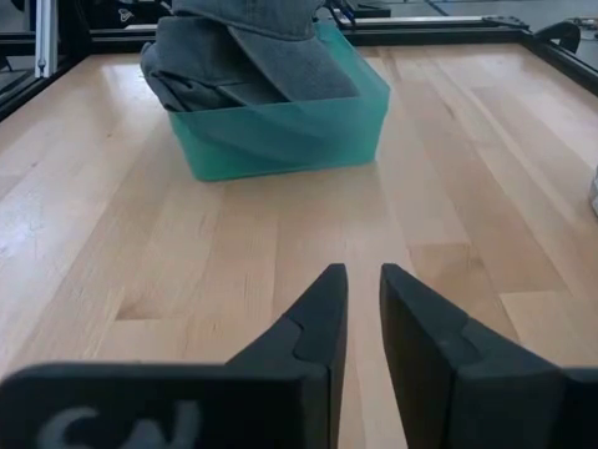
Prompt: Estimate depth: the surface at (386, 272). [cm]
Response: about 10 centimeters

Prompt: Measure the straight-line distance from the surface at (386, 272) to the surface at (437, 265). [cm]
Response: about 19 centimeters

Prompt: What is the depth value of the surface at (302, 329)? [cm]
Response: about 7 centimeters

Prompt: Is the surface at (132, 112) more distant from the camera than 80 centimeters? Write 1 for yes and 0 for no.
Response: 0

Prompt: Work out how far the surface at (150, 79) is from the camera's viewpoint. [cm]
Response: about 32 centimeters

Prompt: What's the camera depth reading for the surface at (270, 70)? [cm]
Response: about 32 centimeters

